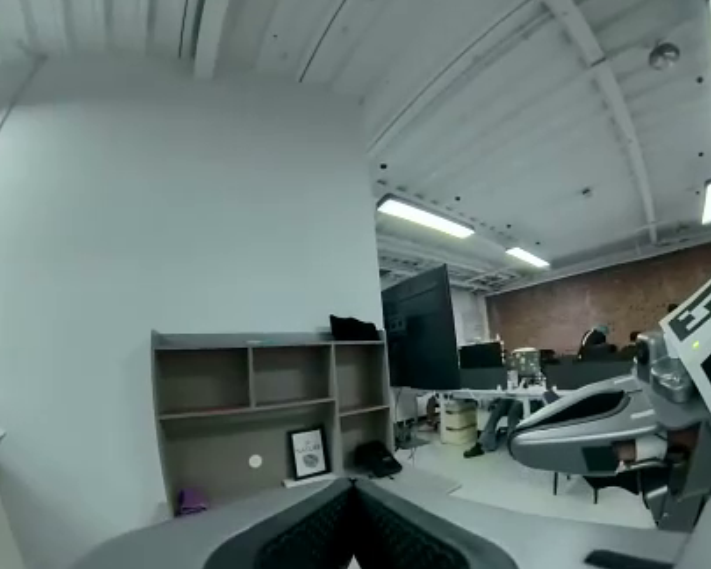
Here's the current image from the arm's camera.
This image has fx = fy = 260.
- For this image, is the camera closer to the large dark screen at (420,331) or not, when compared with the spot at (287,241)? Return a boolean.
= false
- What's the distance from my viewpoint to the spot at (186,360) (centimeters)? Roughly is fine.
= 80
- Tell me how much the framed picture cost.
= Can't tell from the photo.
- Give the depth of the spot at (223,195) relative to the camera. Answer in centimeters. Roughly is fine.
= 105
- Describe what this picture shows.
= A wide-angle view of an office with a grey shelving unit against a white wall, a large dark screen, desks with people in the background, and part of a robotic arm or gripper on the right.
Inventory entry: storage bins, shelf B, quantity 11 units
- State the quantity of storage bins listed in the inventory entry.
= 11 units
